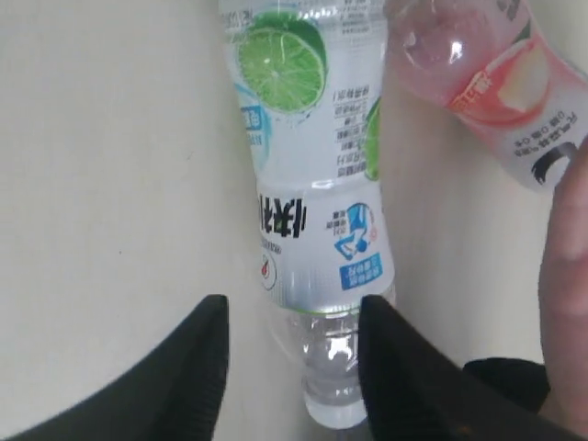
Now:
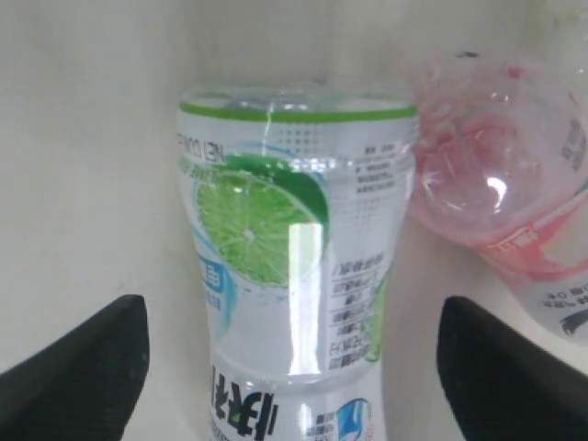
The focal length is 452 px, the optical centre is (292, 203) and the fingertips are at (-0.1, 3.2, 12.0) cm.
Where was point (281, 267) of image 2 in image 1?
[298, 96]
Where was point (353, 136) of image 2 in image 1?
out of view
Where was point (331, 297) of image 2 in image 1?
[334, 118]
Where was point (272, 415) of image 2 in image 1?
[303, 215]
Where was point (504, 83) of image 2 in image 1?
out of view
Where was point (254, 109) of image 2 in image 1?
out of view
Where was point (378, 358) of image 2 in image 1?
[376, 180]
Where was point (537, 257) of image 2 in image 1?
[498, 105]
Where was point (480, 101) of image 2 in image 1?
out of view
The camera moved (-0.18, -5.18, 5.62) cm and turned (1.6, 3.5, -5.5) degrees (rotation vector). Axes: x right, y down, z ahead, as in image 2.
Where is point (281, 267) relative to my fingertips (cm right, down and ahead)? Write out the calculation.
Match in image 1: (298, 96)
Lens distortion: small
Corrected for the turn = (298, 96) rotated by (-1.6, -3.5, 5.5) degrees = (280, 109)
Parallax in y = 109 - 267 = -158 px
Pixels from centre = 109 - 203 = -94 px
Depth = (focal length * move down - pixels from centre * move ahead) / parallax = (452 * (-5.18) - (-94) * 5.62) / (-158) = (-2341.36 - (-528.28)) / (-158) = -1813.08 / (-158) = 11.5 cm
Right of the camera = (x - centre x) * depth / focal length = (281 - 292) * 11.5 / 452 = -0.3 cm
Down from the camera = (y - centre y) * depth / focal length = (267 - 203) * 11.5 / 452 = 1.6 cm
Offset = (right, down, depth) - fingertips = (-0.3, 1.6, 11.5) - (-0.1, 3.2, 12.0) = (-0.2, -1.6, -0.5) cm
Between the fingers? maybe
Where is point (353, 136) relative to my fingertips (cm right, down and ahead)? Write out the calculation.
Match in image 1: out of view, so can't triangulate
Depth ≈ 10.8 cm
Right of the camera = (x - centre x) * depth / focal length = (353 - 292) * 10.8 / 452 = 1.5 cm
Down from the camera = (y - centre y) * depth / focal length = (136 - 203) * 10.8 / 452 = -1.6 cm
Offset = (right, down, depth) - fingertips = (1.5, -1.6, 10.8) - (-0.1, 3.2, 12.0) = (1.6, -4.8, -1.2) cm
Between the fingers? no
